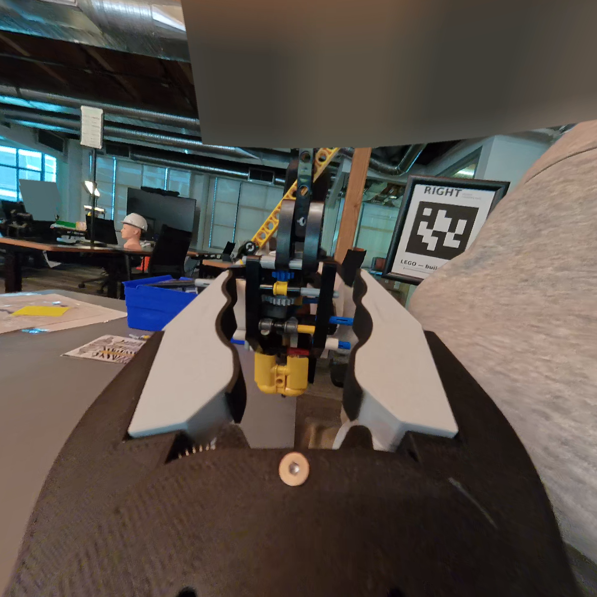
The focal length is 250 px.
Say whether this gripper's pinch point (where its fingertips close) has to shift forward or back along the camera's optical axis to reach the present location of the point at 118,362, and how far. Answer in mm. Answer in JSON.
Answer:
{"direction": "forward", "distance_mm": 253}

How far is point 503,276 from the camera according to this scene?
187 mm

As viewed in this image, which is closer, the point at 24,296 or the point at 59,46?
the point at 24,296

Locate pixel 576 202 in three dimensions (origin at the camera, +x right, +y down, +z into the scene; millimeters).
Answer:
(172, -59, 155)

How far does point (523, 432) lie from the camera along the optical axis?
0.438ft

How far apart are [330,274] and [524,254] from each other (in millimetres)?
147

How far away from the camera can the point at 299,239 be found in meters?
0.151

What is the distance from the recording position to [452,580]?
0.038m

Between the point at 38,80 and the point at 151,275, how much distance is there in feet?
16.388

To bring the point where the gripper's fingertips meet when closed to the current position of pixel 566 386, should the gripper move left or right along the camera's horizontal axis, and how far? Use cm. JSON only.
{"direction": "right", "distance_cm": 13.4}

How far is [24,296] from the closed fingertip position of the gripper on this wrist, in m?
0.854

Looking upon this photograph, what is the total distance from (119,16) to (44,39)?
2.543 m

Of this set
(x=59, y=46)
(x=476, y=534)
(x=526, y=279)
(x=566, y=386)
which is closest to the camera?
(x=476, y=534)

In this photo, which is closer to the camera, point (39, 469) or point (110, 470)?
point (110, 470)

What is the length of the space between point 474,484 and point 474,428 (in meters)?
0.013

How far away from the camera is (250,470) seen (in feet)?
0.164

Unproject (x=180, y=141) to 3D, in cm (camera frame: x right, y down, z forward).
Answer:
(-234.4, -312.0, 496.3)

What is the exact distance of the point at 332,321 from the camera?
15.3 centimetres

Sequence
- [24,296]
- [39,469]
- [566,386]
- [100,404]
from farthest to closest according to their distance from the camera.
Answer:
[24,296] → [39,469] → [566,386] → [100,404]

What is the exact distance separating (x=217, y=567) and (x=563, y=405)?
0.542 feet

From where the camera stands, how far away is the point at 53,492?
50mm

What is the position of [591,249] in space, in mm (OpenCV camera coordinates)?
(155, -26, 133)

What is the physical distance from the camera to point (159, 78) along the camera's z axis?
12.444 feet

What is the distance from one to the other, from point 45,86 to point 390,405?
283.12 inches

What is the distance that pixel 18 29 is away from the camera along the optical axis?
93.30 inches

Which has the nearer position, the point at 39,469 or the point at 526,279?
the point at 526,279

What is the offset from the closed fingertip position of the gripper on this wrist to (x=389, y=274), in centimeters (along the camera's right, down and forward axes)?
(28.8, -6.2, 63.7)
